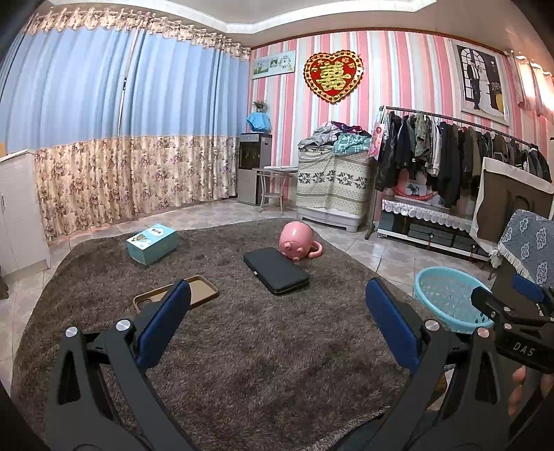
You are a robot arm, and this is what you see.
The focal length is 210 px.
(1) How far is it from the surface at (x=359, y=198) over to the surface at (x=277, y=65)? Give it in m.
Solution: 2.316 meters
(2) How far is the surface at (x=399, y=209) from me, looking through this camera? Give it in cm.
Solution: 186.4 centimeters
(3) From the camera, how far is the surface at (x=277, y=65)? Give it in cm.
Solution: 257.8 centimeters
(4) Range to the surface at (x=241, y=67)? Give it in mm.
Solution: 2709 millimeters
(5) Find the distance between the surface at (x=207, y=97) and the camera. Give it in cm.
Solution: 242.3 centimeters
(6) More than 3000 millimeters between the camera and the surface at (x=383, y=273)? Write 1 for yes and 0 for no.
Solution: 0
